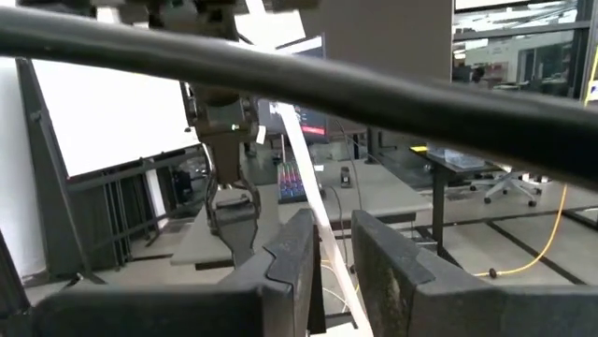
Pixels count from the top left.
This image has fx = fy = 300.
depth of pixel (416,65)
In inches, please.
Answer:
123.4 inches
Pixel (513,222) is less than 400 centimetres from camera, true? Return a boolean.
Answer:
true
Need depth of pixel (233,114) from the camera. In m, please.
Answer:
0.310 metres
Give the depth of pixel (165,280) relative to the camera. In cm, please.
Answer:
232.4 centimetres
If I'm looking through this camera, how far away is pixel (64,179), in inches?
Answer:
82.8 inches
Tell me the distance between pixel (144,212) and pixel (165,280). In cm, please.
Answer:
82.7 centimetres
